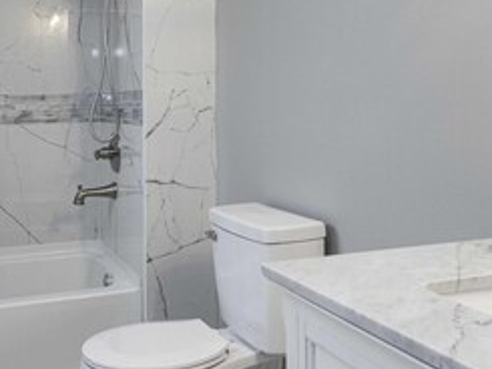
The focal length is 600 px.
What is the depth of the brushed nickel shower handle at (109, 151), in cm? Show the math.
Endpoints: (116, 133), (116, 172)
True size: about 18.6 cm
Size in the image = 172 - 133 = 39 px
Depth = focal length * true size / size in the image = 600 * 18.6 / 39 = 286.2 cm
